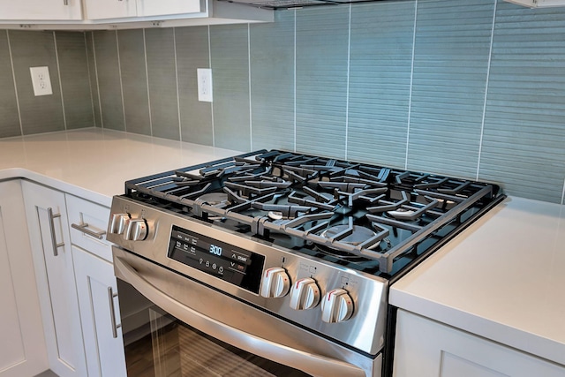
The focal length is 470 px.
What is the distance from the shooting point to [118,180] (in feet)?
4.80

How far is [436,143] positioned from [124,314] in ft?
3.26

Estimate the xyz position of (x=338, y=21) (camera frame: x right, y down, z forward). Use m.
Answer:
(0.17, -0.50, 1.43)

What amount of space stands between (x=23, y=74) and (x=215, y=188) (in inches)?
55.4

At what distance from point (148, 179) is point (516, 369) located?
1.00 m

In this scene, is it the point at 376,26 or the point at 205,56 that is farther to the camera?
the point at 205,56

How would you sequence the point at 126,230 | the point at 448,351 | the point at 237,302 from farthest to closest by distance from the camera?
1. the point at 126,230
2. the point at 237,302
3. the point at 448,351

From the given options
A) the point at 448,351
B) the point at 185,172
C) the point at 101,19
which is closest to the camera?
the point at 448,351

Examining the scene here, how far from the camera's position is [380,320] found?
791mm

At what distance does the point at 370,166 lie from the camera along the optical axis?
1426mm

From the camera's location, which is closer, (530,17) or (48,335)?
(530,17)

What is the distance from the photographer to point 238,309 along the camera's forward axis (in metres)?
0.97

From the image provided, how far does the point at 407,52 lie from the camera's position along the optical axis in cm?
131

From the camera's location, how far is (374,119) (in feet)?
4.66

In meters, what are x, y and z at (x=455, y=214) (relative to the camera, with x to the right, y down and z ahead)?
(0.37, 0.06, 1.00)

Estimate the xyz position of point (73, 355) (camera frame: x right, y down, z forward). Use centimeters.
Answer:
(-75, 60, 171)

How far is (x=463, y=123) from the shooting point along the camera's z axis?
1.26 meters

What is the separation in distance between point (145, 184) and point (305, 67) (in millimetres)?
639

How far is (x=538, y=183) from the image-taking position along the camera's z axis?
46.1 inches

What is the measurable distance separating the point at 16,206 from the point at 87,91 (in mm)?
918

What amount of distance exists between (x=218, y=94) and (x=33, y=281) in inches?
38.7

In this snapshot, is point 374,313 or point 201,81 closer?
point 374,313

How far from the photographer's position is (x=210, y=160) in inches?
66.7
